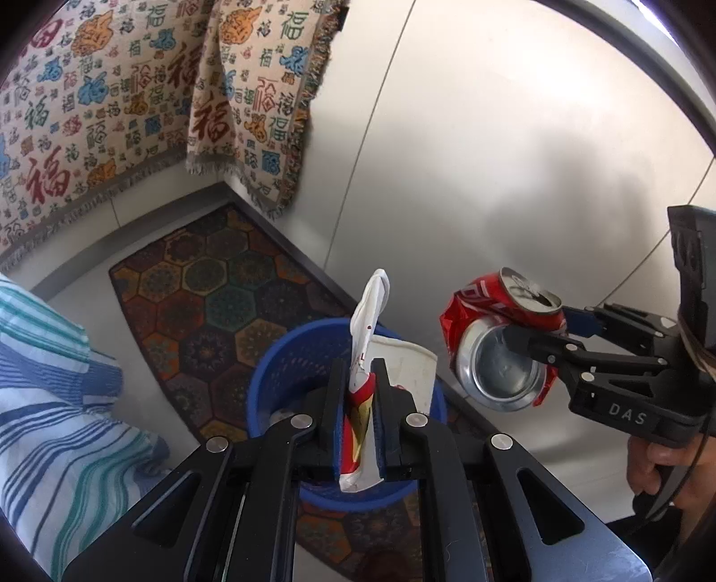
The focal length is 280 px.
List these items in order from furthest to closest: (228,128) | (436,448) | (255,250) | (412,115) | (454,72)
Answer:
(255,250), (228,128), (412,115), (454,72), (436,448)

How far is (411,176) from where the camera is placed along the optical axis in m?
0.358

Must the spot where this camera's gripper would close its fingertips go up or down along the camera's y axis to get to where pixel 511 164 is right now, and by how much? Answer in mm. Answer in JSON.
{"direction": "up", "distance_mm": 193}

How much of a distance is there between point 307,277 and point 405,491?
55.2 centimetres

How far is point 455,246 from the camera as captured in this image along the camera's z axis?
37.3 centimetres

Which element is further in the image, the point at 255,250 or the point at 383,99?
the point at 255,250

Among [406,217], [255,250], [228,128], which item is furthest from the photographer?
[255,250]

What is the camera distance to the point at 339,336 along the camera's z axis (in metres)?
0.382

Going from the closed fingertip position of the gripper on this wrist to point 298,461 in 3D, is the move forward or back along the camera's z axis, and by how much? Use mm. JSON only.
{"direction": "back", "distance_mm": 67}

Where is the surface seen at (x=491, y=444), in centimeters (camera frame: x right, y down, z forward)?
(3.8, 4.2, 6.3)

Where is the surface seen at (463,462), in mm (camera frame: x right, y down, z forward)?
(30, 46, 63)

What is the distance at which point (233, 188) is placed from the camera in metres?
0.684

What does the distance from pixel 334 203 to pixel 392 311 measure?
23.3 centimetres

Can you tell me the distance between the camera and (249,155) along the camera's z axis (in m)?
0.474

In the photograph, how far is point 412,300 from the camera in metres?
0.482

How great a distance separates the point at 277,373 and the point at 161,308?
1.351 feet

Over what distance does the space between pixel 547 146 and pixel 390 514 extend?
64.9cm

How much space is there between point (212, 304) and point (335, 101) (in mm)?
501

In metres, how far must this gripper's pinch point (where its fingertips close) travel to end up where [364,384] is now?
0.028

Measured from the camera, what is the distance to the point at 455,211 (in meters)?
0.345

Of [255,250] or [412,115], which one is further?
[255,250]

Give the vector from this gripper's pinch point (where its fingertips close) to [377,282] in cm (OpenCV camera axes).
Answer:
(1.1, -4.2, 0.4)

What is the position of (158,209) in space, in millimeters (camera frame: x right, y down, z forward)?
(-547, -243, 595)

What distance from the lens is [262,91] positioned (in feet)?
1.175

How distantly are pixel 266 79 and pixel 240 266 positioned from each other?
0.460 m

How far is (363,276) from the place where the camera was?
1.747 feet
